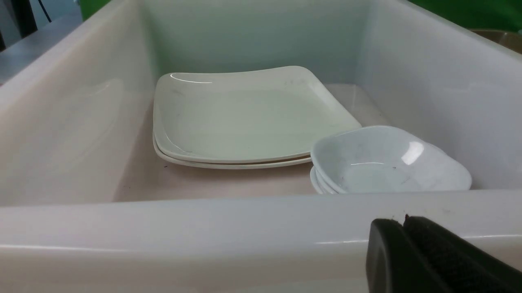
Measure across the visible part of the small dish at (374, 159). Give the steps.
Physical size ~ 12.3 cm
Edges: (312, 160), (450, 157)
Size in the image = sqrt((450 - 312)**2 + (160 - 157)**2) = 138 px
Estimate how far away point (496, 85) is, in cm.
31.0
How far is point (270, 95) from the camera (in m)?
0.533
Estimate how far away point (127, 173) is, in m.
0.382
